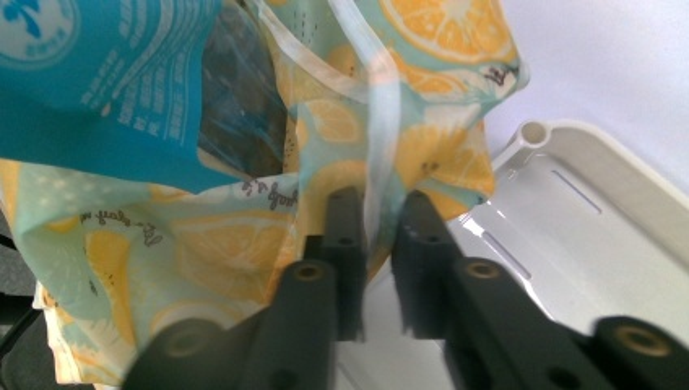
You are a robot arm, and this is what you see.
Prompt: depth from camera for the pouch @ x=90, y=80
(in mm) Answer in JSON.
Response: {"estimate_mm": 66}

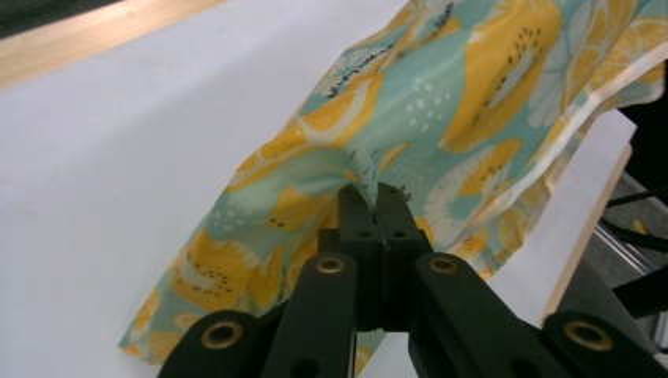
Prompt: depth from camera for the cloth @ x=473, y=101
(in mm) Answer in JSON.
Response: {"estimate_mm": 123}

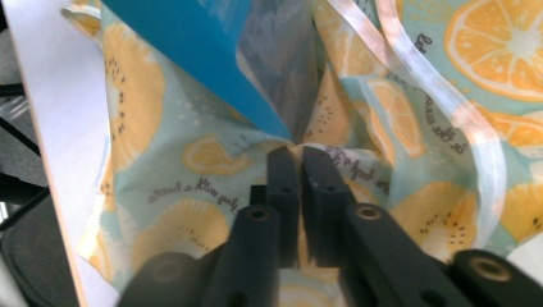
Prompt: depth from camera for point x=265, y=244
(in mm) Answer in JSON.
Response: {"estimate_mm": 60}

